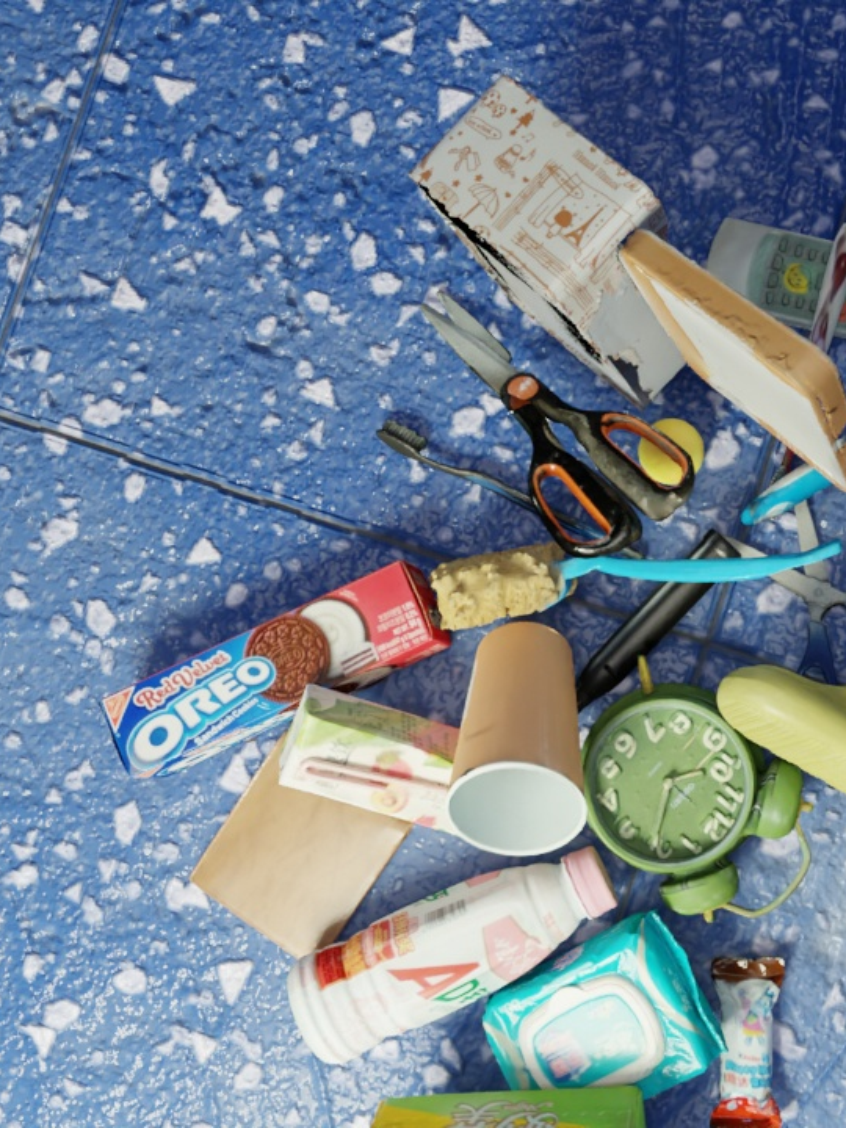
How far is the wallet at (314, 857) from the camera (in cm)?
89.4
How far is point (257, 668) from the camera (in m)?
0.86
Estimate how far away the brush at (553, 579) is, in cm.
84.8
